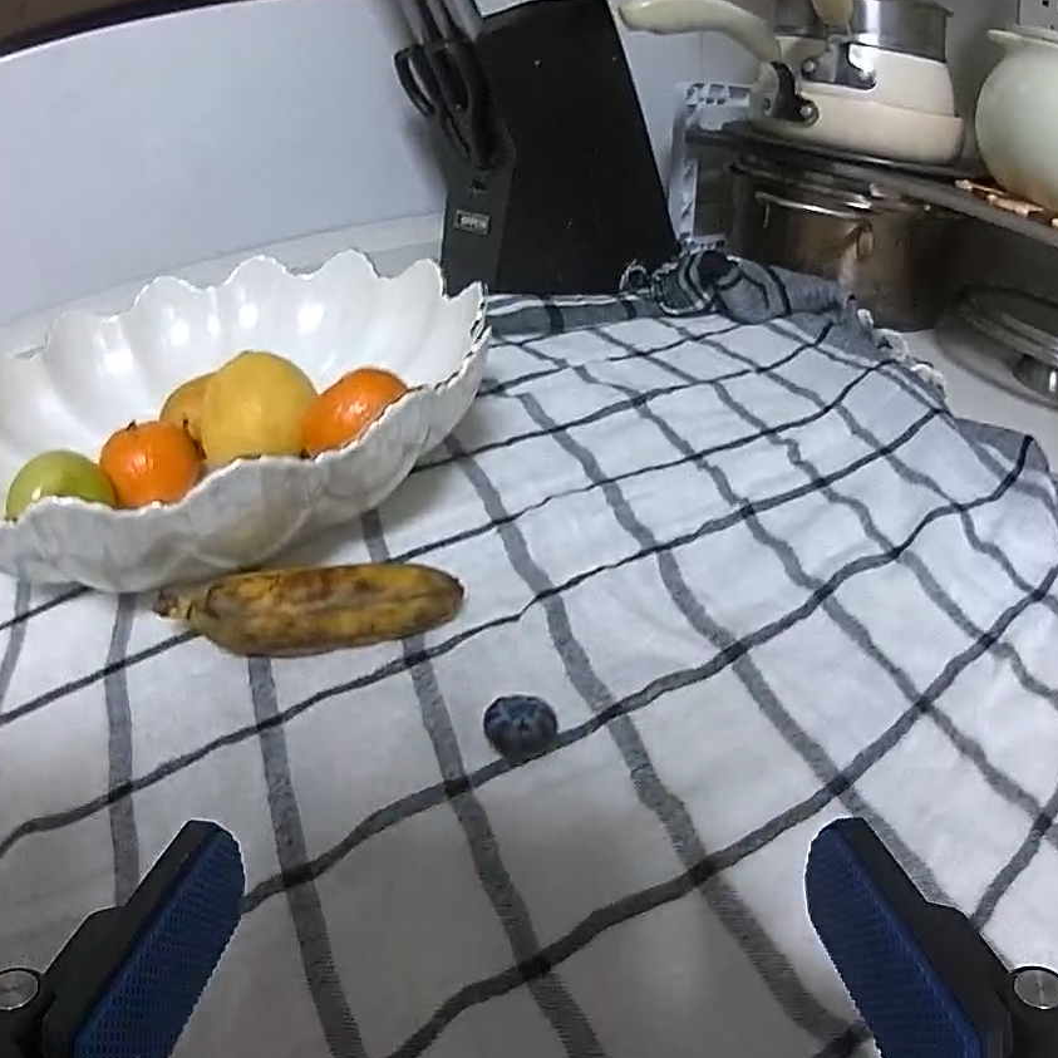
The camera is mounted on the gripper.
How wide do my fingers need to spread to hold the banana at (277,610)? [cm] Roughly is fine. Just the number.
3
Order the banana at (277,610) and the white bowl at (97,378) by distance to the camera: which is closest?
banana
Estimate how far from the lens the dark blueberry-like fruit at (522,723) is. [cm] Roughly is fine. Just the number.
22
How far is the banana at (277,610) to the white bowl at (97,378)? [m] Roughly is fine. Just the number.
0.26
